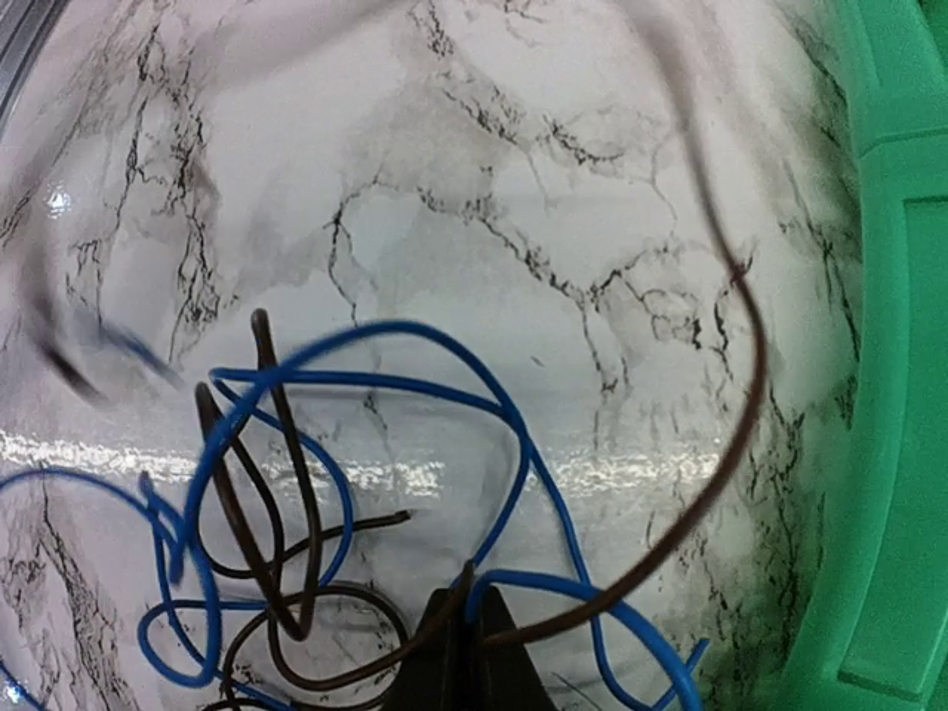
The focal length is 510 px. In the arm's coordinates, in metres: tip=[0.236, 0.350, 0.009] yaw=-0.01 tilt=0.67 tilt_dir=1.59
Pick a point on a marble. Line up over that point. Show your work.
Marble: at (462, 166)
Where the gripper would land: (467, 608)
Gap right in the picture ≈ 0.000 m
Gap up in the picture ≈ 0.098 m
Picture right, in the arm's axes = (cos(yaw), sin(yaw)) = (cos(-0.01), sin(-0.01)) = (1.000, -0.010)
Picture up, in the arm's axes = (-sin(yaw), cos(yaw)) = (0.010, 1.000)
Move = gap right × picture right + gap up × picture up = 0.000 × (1.000, -0.010) + 0.098 × (0.010, 1.000) = (0.001, 0.098) m
Goal = tip + move = (0.236, 0.350) + (0.001, 0.098) = (0.237, 0.448) m
Length of the move = √(0.001² + 0.098²) = 0.098 m
Lined up already (within 0.02 m)? 0.098 ≥ 0.02, so no
